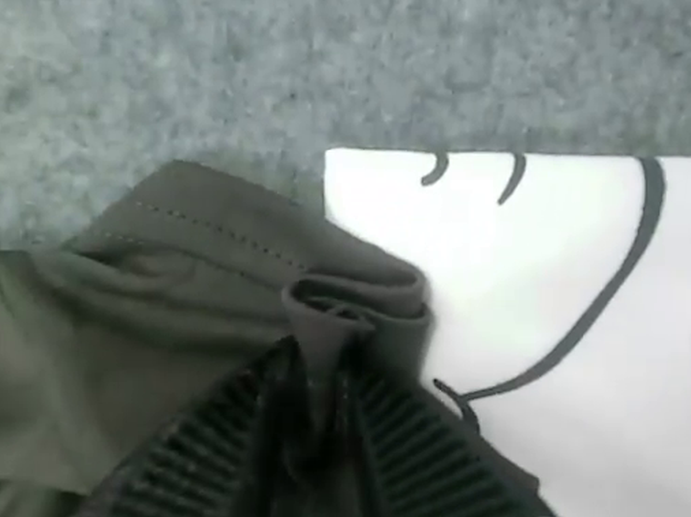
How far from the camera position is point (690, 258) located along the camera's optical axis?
11.2 cm

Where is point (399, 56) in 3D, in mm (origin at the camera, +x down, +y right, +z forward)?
(-40, 11, 124)

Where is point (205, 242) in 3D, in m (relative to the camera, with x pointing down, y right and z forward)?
(-0.003, -0.027, 0.119)

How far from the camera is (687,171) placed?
111mm

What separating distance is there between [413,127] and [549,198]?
31 mm

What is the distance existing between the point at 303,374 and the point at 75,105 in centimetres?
7.0

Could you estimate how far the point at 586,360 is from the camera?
0.114m

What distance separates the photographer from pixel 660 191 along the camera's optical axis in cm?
11.0

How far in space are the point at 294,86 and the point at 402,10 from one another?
26 mm

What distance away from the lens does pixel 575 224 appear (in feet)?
0.367

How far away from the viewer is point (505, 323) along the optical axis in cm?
11.4

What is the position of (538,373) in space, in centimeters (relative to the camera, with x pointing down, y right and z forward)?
(2.1, 3.6, 11.4)

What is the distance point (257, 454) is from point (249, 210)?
0.149 feet

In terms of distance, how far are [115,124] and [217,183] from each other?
25 millimetres

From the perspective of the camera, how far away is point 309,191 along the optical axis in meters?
0.126

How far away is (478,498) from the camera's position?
0.089 meters

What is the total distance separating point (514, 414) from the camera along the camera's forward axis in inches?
4.52

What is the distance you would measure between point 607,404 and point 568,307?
2.0cm
